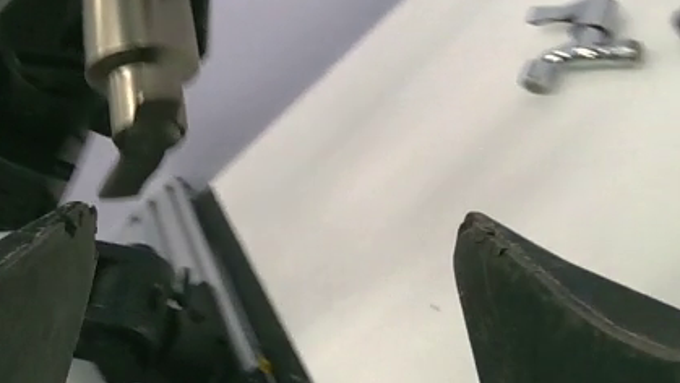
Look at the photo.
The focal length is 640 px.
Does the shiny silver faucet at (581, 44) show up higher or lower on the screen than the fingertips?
higher
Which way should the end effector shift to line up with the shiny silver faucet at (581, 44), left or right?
right
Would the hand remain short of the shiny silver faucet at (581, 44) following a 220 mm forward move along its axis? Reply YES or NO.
YES
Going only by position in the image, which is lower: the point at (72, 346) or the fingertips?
the point at (72, 346)
